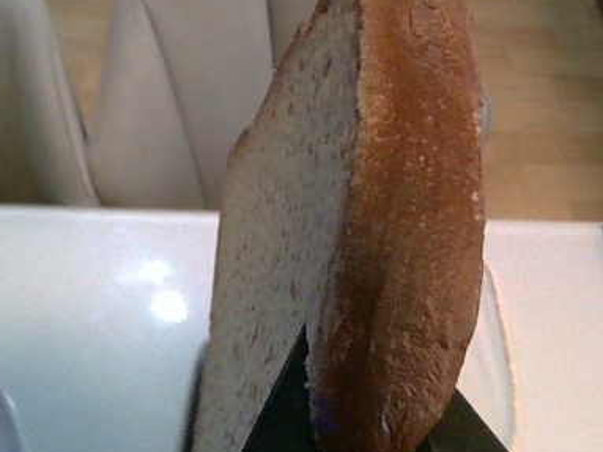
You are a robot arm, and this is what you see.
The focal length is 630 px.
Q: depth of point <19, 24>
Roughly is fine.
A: 26in
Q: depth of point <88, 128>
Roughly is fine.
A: 31in
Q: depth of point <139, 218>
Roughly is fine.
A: 27in
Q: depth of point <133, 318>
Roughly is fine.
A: 24in
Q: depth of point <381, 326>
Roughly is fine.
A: 3in
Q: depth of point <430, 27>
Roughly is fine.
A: 3in
